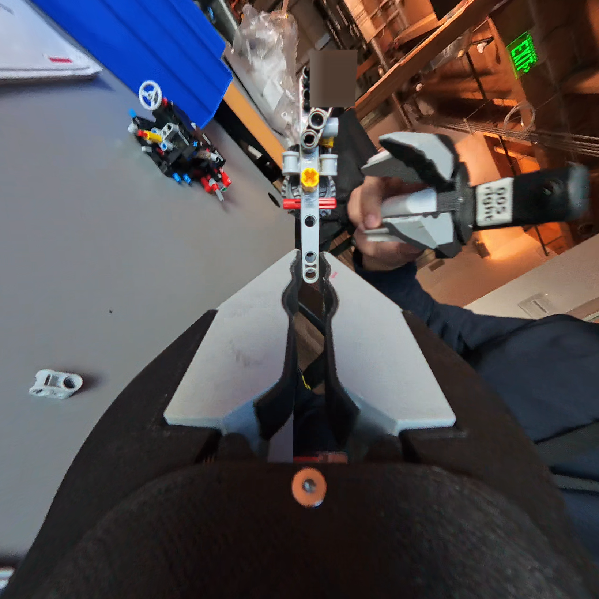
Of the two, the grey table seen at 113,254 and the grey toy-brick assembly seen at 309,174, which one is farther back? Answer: grey table
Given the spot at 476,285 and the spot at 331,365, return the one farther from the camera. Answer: spot at 476,285
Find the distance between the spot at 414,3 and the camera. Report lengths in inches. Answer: 170.4
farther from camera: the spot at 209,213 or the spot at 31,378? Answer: spot at 209,213
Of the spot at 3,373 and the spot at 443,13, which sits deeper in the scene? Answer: spot at 443,13
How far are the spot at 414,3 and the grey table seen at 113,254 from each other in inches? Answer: 257.9
